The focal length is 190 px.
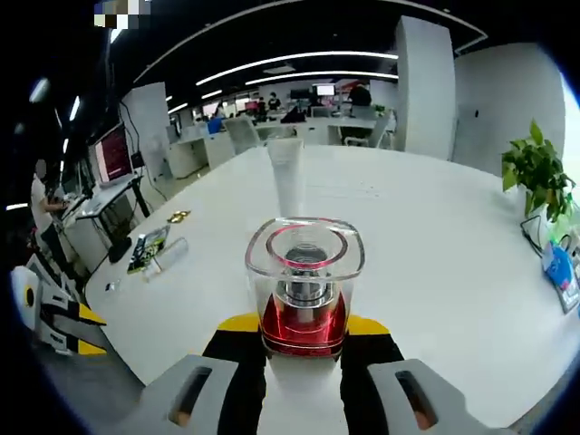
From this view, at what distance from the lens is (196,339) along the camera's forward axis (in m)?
0.20

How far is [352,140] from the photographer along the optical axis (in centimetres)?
210.6

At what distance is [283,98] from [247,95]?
109.6 centimetres

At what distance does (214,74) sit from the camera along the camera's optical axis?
3535mm

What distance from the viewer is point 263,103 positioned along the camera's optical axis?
4.87m

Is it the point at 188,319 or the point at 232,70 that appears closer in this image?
the point at 188,319

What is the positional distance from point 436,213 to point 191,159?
3.90m

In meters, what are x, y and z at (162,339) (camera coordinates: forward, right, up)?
(0.193, -0.208, -0.167)

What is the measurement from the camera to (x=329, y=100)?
4119 millimetres

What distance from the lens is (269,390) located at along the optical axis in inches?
6.09

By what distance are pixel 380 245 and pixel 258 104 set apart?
6.08 m

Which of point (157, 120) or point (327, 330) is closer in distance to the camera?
point (327, 330)

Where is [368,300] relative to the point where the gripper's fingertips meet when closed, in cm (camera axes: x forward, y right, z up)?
(11.9, 8.3, -4.8)

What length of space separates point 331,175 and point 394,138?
2594mm

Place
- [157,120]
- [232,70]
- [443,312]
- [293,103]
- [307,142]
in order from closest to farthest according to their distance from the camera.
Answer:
[443,312]
[307,142]
[157,120]
[232,70]
[293,103]

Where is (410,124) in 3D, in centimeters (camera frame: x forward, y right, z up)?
(201.7, 145.8, 138.8)

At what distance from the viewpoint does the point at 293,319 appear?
0.07 meters

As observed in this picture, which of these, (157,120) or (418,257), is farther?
(157,120)

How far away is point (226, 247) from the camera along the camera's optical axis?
35.9 cm

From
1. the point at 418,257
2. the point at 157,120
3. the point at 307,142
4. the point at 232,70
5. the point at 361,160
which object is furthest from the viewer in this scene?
the point at 232,70

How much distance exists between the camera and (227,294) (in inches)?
10.59

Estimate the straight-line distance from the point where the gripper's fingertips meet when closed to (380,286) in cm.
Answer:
17.5

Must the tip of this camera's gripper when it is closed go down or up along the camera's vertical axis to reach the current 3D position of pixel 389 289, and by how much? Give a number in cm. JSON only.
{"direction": "down", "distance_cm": 3.8}

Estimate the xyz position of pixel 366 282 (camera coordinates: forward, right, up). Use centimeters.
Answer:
(27.2, 9.8, -8.4)

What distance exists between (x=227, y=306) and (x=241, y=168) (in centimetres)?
66.3

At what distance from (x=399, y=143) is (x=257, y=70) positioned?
4.58 meters

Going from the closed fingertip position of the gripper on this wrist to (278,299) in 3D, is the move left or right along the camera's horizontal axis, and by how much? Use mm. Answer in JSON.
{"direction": "left", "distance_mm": 20}
